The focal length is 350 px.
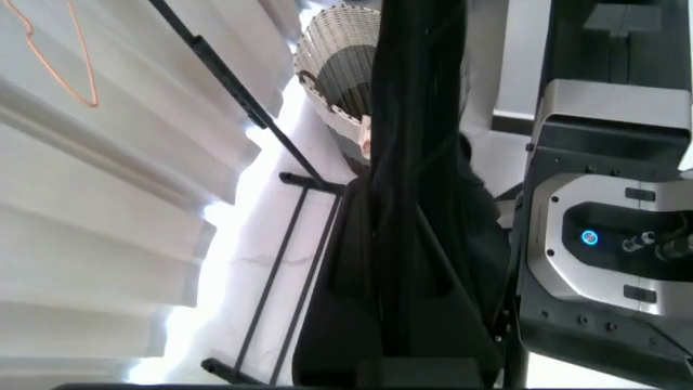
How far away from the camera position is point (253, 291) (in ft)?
3.861

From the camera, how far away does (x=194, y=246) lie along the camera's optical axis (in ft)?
4.119

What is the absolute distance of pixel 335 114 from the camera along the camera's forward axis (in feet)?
2.767

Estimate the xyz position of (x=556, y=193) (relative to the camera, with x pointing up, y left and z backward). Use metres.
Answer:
(0.005, -0.226, -0.372)

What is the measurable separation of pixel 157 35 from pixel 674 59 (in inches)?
45.72

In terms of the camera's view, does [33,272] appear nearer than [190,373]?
Yes

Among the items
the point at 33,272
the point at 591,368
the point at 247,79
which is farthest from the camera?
the point at 247,79

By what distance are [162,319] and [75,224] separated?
1.513 feet

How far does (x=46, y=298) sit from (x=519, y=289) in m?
1.091

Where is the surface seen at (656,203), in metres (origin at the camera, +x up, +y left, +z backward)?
(-0.005, -0.309, -0.342)

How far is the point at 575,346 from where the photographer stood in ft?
1.083

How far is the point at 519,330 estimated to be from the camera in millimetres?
343

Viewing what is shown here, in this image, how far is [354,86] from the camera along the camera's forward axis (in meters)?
1.249

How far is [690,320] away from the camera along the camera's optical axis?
310 mm

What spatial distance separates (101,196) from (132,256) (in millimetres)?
217

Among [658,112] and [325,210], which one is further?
[325,210]

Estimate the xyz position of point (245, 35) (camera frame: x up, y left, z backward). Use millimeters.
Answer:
(619, 375, -1321)

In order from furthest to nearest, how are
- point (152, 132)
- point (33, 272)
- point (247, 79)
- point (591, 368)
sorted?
point (247, 79), point (152, 132), point (33, 272), point (591, 368)

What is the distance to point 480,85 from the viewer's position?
1.318 meters

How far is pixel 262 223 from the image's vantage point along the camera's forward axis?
126.8 centimetres

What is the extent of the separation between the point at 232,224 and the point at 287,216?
0.213 meters

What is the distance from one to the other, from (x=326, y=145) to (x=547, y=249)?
1062mm

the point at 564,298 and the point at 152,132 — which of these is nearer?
the point at 564,298
